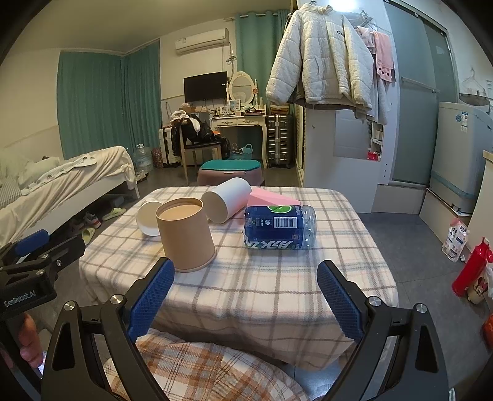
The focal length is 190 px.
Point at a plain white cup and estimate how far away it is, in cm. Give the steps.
Location: (223, 201)
Opposite edges: (219, 184), (235, 213)
Size in the image = √((235 − 219)² + (213 − 184)²) = 33 px
Actual size ≈ 6.6 cm
Distance = focal length × actual size / size in the image = 190 × 6.6 / 33 = 38.0 cm
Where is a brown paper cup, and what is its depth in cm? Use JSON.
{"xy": [182, 219], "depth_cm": 23.5}
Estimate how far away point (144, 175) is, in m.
2.40
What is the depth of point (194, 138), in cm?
186.5
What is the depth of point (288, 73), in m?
0.85
